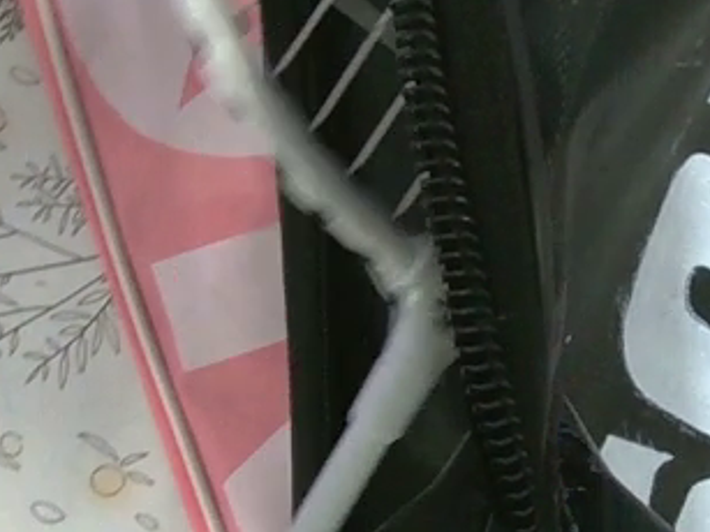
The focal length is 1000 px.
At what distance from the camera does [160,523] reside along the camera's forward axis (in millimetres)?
266

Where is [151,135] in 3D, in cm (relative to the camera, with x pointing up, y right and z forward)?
(3.1, -4.7, 25.3)

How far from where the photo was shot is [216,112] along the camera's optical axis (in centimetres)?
25.0

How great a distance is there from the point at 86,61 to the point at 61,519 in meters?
0.12

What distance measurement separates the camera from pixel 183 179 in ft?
0.82

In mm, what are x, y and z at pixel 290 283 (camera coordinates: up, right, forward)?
(-4, -14, 245)

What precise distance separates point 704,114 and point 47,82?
158mm

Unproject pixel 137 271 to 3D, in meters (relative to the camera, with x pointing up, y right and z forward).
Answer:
(-0.002, -0.051, 0.256)

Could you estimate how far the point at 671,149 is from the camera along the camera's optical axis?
22.2 centimetres

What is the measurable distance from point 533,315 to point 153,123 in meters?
0.17

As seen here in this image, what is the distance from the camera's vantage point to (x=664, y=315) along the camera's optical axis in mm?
224

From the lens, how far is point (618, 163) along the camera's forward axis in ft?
0.71

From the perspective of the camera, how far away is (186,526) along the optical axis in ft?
0.87

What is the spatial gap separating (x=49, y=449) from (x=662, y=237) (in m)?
0.16

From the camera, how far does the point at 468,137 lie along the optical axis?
0.344 ft

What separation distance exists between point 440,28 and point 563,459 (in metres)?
0.05

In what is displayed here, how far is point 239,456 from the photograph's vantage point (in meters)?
0.25
